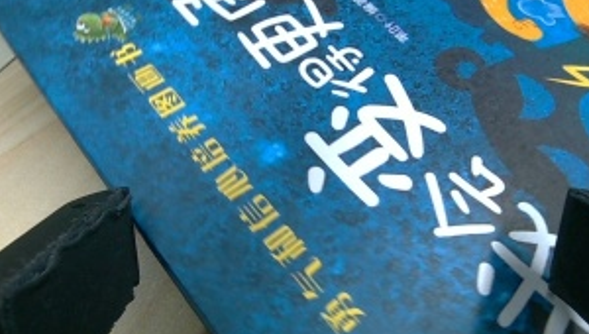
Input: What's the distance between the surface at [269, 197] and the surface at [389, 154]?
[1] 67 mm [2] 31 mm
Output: [2] 31 mm
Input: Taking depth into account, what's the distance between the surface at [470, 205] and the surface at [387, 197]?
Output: 20 mm.
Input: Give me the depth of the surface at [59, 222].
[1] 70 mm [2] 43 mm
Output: [1] 70 mm
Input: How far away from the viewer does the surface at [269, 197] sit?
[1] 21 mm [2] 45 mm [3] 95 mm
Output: [3] 95 mm
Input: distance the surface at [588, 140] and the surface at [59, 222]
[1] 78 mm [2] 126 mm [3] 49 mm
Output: [2] 126 mm
